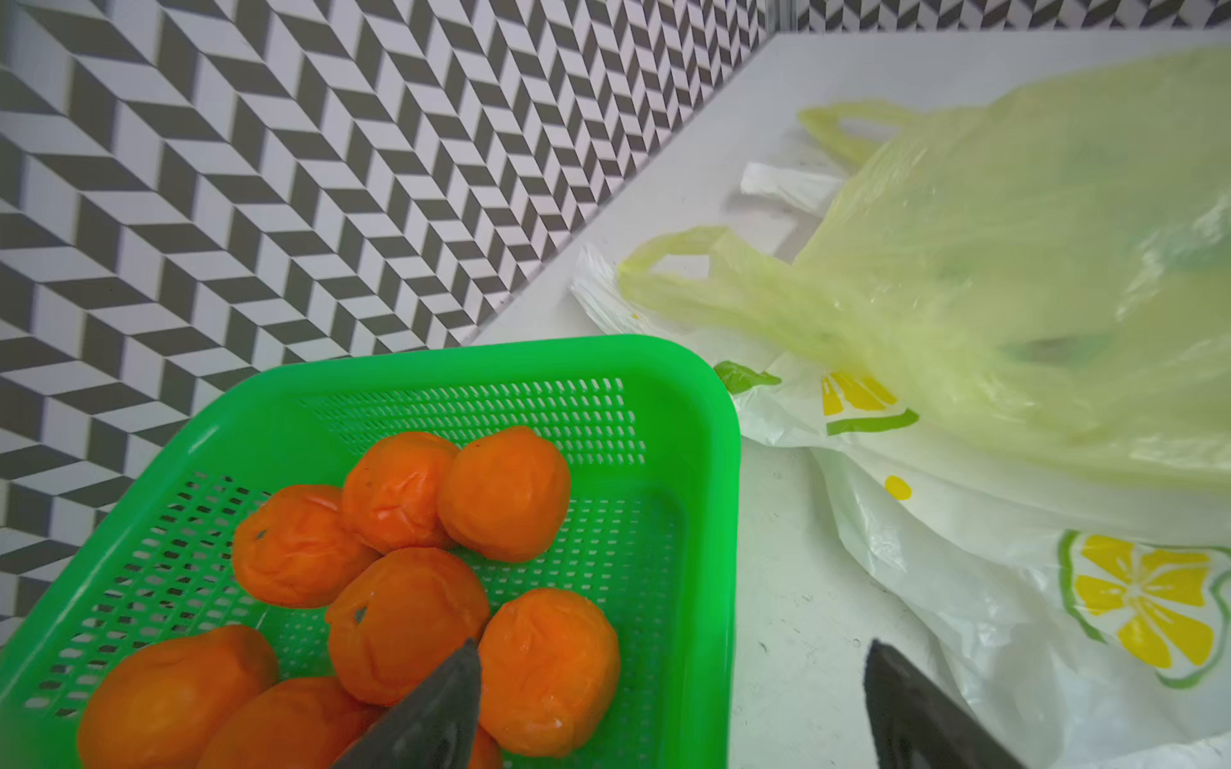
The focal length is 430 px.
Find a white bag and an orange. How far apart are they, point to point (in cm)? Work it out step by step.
White bag: pixel (1062, 578), depth ≈ 16.3 cm
Orange: pixel (506, 482), depth ≈ 22.9 cm
Offset in the image plane ≈ 23.3 cm
Depth offset = 22.9 − 16.3 = 6.6 cm
Distance = √(offset in the image plane² + depth offset²) = √(23.3² + 6.6²) = 24.2 cm
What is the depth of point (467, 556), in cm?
28.6
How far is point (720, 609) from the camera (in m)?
0.15
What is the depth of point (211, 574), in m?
0.27
